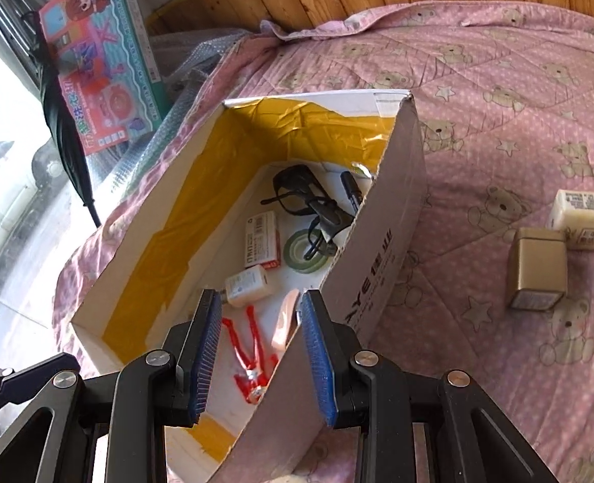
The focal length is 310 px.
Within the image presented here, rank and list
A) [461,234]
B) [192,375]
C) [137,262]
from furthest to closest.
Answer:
1. [137,262]
2. [461,234]
3. [192,375]

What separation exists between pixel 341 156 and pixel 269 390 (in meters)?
0.263

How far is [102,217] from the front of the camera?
0.590 metres

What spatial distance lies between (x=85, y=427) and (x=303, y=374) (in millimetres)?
125

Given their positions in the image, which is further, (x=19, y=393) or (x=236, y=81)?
(x=236, y=81)

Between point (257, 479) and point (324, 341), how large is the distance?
0.509 feet

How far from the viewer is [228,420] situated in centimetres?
26.3

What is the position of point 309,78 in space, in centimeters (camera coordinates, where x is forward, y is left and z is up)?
(48.7, -2.7, 27.8)

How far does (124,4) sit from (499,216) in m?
0.804

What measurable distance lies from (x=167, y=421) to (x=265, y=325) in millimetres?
242

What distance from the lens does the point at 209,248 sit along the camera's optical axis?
0.376 m

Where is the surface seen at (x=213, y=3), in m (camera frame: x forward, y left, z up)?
(0.600, 0.192, 0.596)

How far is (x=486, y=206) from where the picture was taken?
267 millimetres

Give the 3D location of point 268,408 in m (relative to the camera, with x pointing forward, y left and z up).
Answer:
(0.146, 0.012, -0.087)

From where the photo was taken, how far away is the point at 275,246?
0.335 meters

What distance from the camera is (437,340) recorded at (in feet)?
0.762

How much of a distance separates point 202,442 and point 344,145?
30.5 cm

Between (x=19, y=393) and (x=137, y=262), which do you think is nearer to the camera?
(x=19, y=393)

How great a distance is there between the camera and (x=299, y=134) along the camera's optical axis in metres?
0.331

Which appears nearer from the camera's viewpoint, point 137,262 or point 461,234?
point 461,234

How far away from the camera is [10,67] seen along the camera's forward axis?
1.933 feet

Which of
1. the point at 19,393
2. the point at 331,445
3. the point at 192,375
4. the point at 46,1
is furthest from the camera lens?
the point at 46,1

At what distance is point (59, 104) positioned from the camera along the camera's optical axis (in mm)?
530
